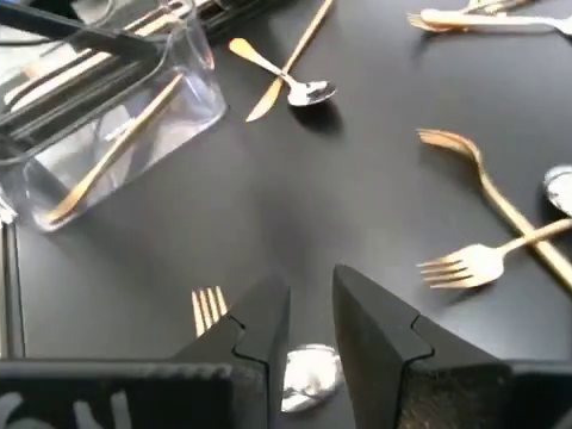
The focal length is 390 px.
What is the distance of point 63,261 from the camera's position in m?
0.353

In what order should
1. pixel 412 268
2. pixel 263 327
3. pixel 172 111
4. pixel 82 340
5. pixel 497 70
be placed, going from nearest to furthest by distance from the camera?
pixel 263 327 → pixel 412 268 → pixel 82 340 → pixel 497 70 → pixel 172 111

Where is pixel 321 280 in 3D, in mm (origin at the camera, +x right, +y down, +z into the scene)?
(25, 47, 275)

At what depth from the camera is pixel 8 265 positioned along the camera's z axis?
1.216 feet

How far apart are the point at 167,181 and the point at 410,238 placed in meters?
0.230

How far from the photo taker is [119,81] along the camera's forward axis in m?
0.459

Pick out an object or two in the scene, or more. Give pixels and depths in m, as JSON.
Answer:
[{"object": "silver spoon bowl", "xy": [310, 372], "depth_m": 0.238}]

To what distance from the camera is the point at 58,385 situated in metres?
0.035

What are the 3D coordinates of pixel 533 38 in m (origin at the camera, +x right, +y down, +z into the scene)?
(0.221, -0.158, 0.352)

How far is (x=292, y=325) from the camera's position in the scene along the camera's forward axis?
10.34 inches

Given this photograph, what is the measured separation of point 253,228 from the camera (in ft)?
1.036

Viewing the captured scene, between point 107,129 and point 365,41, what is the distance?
0.284m

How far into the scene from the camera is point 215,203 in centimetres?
34.1

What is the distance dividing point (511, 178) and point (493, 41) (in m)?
0.161

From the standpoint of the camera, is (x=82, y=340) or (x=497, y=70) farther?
(x=497, y=70)

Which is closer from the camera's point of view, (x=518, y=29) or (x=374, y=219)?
(x=374, y=219)

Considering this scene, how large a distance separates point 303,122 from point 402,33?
147mm

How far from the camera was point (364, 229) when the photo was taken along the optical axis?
28.9 centimetres
